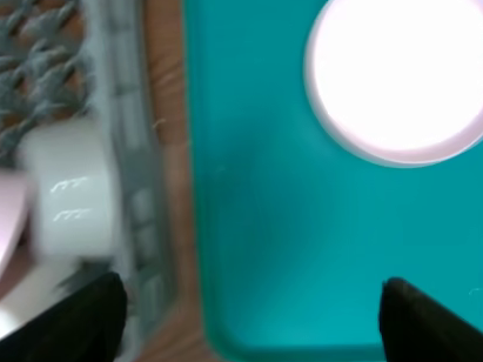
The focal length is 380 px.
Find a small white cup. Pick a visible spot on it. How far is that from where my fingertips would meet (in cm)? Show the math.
Where the fingertips would meet: pixel (250, 292), depth ≈ 9.5 cm
Small white cup: pixel (66, 156), depth ≈ 26.1 cm
Forward = object depth − fingertip depth = 26.1 − 9.5 = 16.6 cm
Right of the fingertips ≈ -12.8 cm
Down from the fingertips ≈ -3.4 cm
Distance = √(forward² + right² + down²) = √(16.6² + (-12.8)² + (-3.4)²) = 21.2 cm
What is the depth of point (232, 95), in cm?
37.4
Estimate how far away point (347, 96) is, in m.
0.359
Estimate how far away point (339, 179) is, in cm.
37.1
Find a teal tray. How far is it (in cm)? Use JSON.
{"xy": [321, 222], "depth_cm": 37.4}
